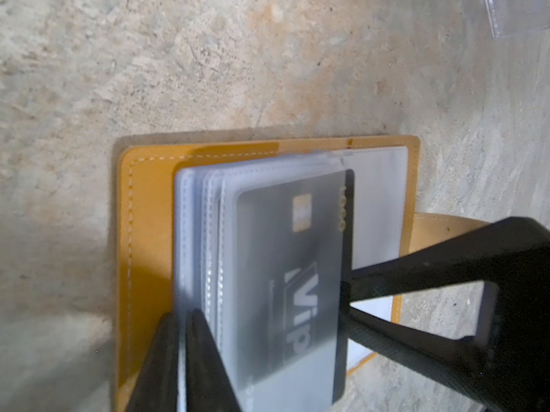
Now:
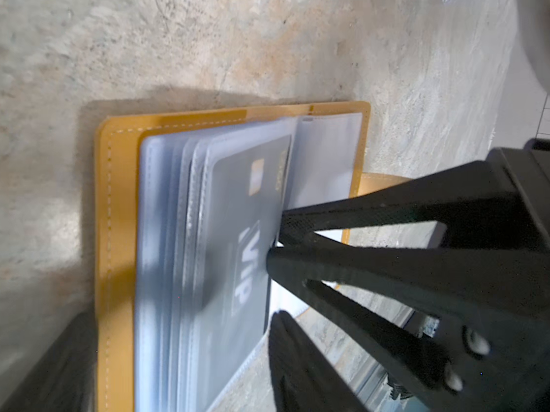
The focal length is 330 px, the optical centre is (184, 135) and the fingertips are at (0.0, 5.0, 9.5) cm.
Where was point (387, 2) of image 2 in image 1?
[429, 40]
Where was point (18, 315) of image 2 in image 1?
[56, 352]
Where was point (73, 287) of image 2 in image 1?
[109, 327]
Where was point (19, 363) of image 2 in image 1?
[55, 401]
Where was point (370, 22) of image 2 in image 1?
[411, 61]
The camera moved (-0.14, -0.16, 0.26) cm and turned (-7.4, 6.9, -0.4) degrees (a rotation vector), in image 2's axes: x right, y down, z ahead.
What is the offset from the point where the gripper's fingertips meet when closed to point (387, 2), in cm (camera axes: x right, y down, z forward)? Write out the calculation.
Match in image 1: (429, 40)
Lens distortion: small
Corrected for the turn = (429, 40) rotated by (7.4, -6.9, 0.4) degrees = (382, 3)
Disparity in x = 382 − 387 = -5 px, too small to triangulate
Depth by eye ≈ 17.8 cm
Right of the camera ≈ 11.0 cm
Down from the camera ≈ -6.8 cm
Offset = (right, down, depth) − fingertips = (11.0, -6.8, 17.8) − (0.0, 5.0, 9.5) = (11.0, -11.8, 8.3) cm
Between the fingers? no
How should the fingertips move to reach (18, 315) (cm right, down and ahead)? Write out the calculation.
Match in image 1: (56, 352)
Lens distortion: small, but non-square pixels can throw off triangulation
Depth by eye ≈ 7.8 cm
Right of the camera ≈ -3.9 cm
Down from the camera ≈ 4.0 cm
Offset = (right, down, depth) − fingertips = (-3.9, 4.0, 7.8) − (0.0, 5.0, 9.5) = (-3.9, -1.0, -1.7) cm
Between the fingers? maybe
